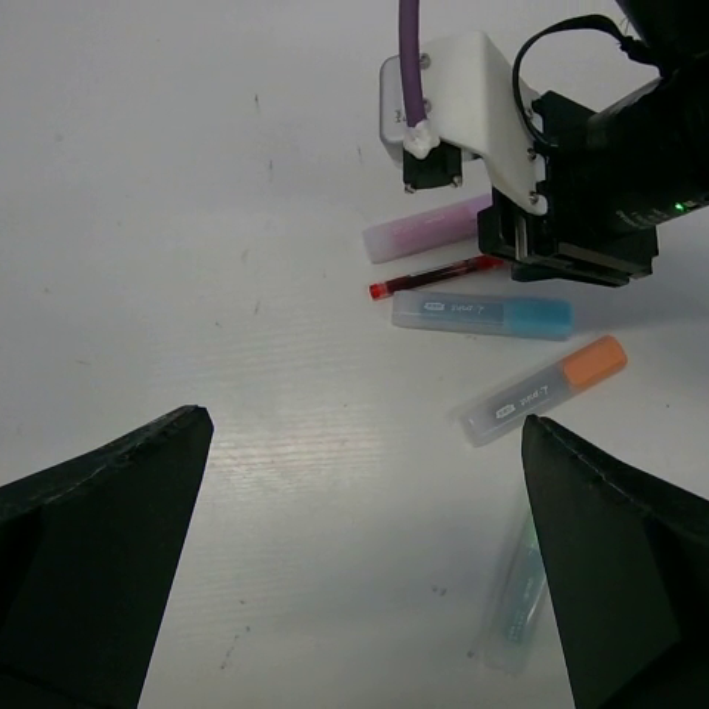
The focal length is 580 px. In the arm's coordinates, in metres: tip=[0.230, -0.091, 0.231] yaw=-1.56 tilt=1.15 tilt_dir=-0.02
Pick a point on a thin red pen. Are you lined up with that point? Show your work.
Thin red pen: at (460, 266)
Spot straight below the gripper: (354, 480)
Gap right in the picture ≈ 0.068 m
Gap up in the picture ≈ 0.140 m
Picture right, in the arm's axes = (cos(yaw), sin(yaw)) = (cos(-1.56), sin(-1.56)) = (0.011, -1.000)
Picture up, in the arm's axes = (-sin(yaw), cos(yaw)) = (1.000, 0.011)
Move = gap right × picture right + gap up × picture up = 0.068 × (0.011, -1.000) + 0.140 × (1.000, 0.011) = (0.141, -0.066) m
New position = tip + move = (0.230, -0.091) + (0.141, -0.066) = (0.371, -0.157) m
Length of the move = √(0.141² + (-0.066)²) = 0.156 m
Lined up (within 0.02 m)? 0.156 ≥ 0.02, so no
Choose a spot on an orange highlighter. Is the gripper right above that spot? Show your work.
Orange highlighter: at (557, 383)
Spot straight below the gripper: (354, 480)
Gap right in the picture ≈ 0.127 m
Gap up in the picture ≈ 0.060 m
Picture right, in the arm's axes = (cos(yaw), sin(yaw)) = (cos(-1.56), sin(-1.56)) = (0.011, -1.000)
Picture up, in the arm's axes = (-sin(yaw), cos(yaw)) = (1.000, 0.011)
Move = gap right × picture right + gap up × picture up = 0.127 × (0.011, -1.000) + 0.060 × (1.000, 0.011) = (0.061, -0.126) m
New position = tip + move = (0.230, -0.091) + (0.061, -0.126) = (0.291, -0.217) m
Length of the move = √(0.061² + (-0.126)²) = 0.140 m
Lined up (within 0.02 m)? 0.140 ≥ 0.02, so no
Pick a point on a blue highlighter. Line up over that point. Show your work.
Blue highlighter: at (541, 318)
Spot straight below the gripper: (354, 480)
Gap right in the picture ≈ 0.117 m
Gap up in the picture ≈ 0.101 m
Picture right, in the arm's axes = (cos(yaw), sin(yaw)) = (cos(-1.56), sin(-1.56)) = (0.011, -1.000)
Picture up, in the arm's axes = (-sin(yaw), cos(yaw)) = (1.000, 0.011)
Move = gap right × picture right + gap up × picture up = 0.117 × (0.011, -1.000) + 0.101 × (1.000, 0.011) = (0.102, -0.116) m
New position = tip + move = (0.230, -0.091) + (0.102, -0.116) = (0.332, -0.207) m
Length of the move = √(0.102² + (-0.116)²) = 0.154 m
Already lined up (within 0.02 m)? 0.154 ≥ 0.02, so no
